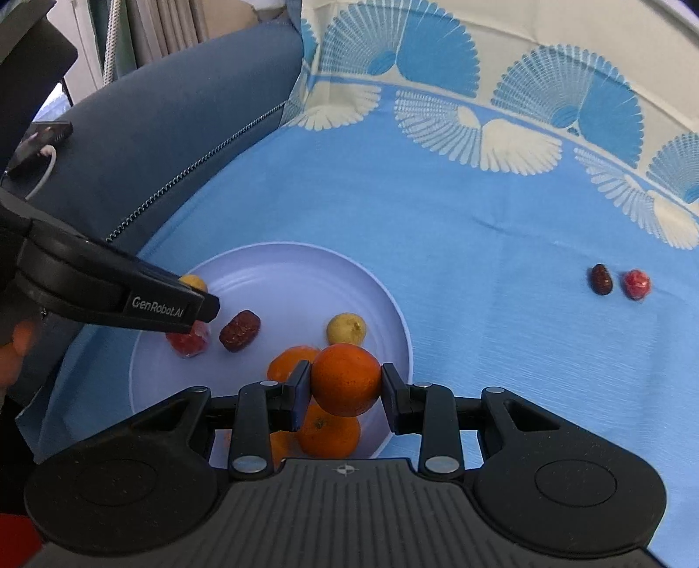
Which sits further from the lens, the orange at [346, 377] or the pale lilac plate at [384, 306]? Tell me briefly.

The pale lilac plate, it's more distant.

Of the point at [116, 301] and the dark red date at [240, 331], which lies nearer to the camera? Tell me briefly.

The point at [116, 301].

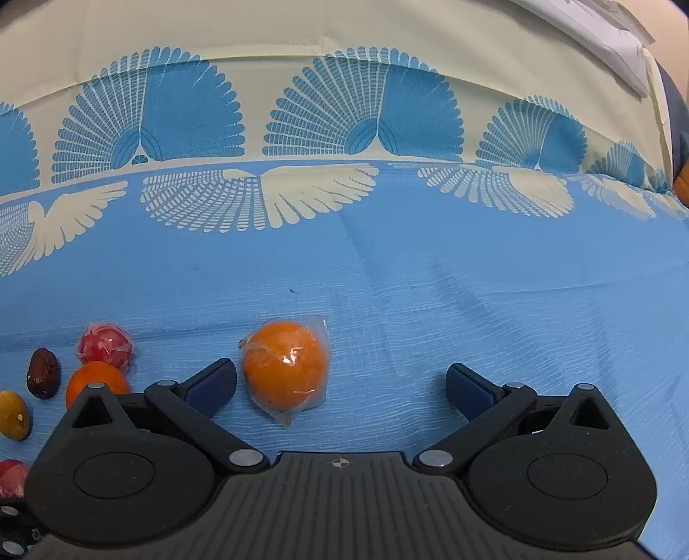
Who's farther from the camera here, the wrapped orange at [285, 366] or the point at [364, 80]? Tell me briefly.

The point at [364, 80].

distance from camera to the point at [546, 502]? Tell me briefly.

The camera is 1.5 in from the point at [546, 502].

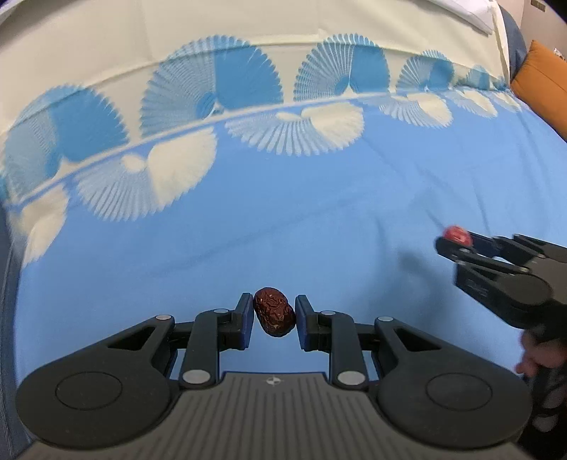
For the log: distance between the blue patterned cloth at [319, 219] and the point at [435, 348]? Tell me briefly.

Just about 10.9 in.

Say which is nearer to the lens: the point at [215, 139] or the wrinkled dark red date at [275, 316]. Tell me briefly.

The wrinkled dark red date at [275, 316] is closer.

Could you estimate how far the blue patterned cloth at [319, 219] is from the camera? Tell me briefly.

It's 13.4 in away.

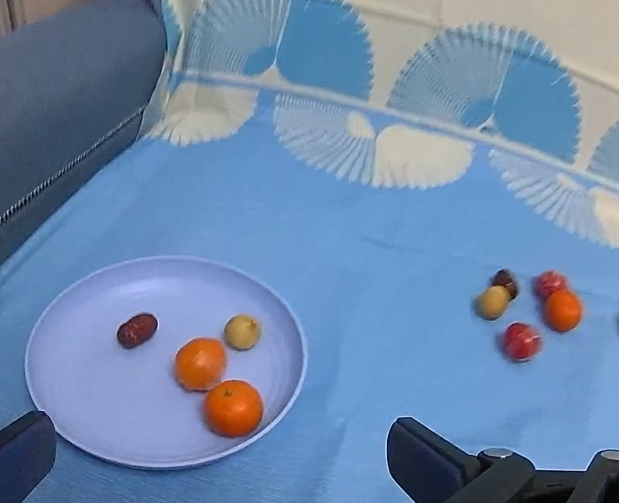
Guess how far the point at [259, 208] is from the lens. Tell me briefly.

22.1 in or so.

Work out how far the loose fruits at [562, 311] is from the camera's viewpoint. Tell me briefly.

Maybe 17.5 in.

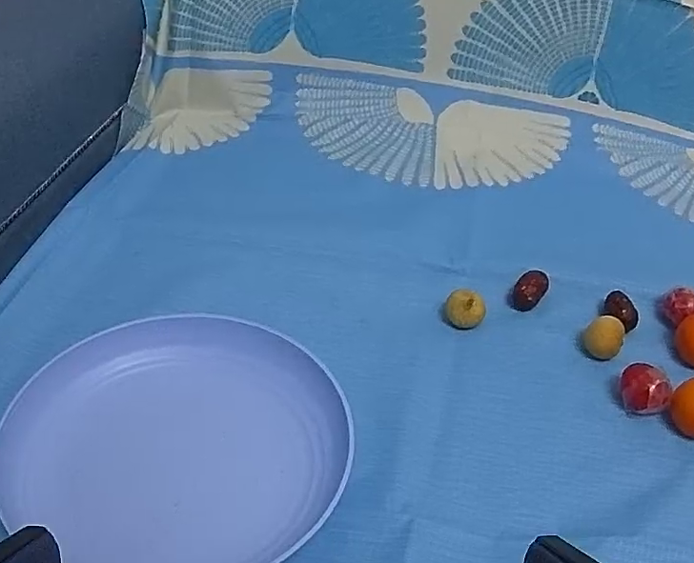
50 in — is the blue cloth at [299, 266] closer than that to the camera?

yep

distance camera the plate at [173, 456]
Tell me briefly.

15.1 in, roughly.

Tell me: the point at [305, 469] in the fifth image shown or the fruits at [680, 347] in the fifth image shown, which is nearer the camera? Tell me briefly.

Going with the point at [305, 469] in the fifth image shown.

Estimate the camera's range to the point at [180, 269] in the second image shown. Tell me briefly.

Close to 8.2 in.

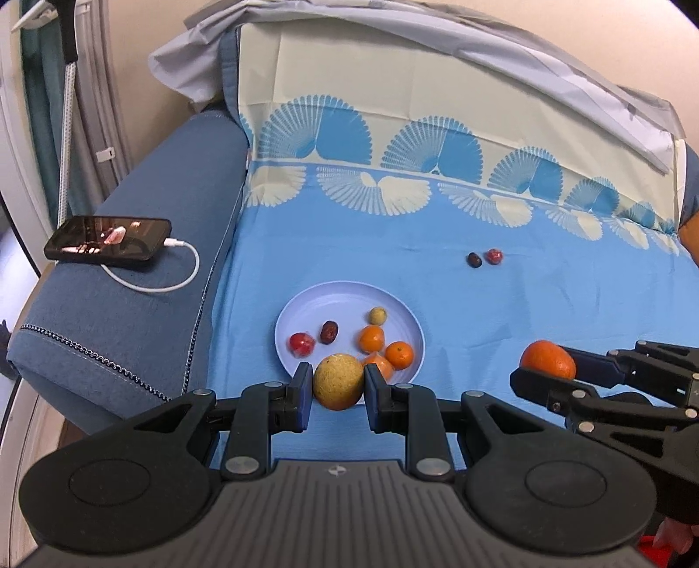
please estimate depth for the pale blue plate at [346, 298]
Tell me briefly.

About 19.4 in from the camera.

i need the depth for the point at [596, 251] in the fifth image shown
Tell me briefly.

Maybe 21.6 in.

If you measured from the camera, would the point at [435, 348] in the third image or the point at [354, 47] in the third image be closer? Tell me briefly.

The closer one is the point at [435, 348] in the third image.

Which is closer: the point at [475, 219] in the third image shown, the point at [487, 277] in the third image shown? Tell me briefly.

Looks like the point at [487, 277] in the third image shown.

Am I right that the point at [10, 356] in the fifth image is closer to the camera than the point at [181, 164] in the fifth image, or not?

yep

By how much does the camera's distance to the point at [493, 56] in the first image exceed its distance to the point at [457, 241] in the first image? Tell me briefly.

About 2.7 in.

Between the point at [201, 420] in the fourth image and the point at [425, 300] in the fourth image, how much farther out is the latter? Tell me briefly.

5.4 in, approximately.

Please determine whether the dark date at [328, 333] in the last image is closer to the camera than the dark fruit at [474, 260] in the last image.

yep

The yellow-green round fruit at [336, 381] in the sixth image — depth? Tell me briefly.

Looks like 5.3 in.

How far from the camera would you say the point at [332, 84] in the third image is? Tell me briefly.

About 19.7 in.

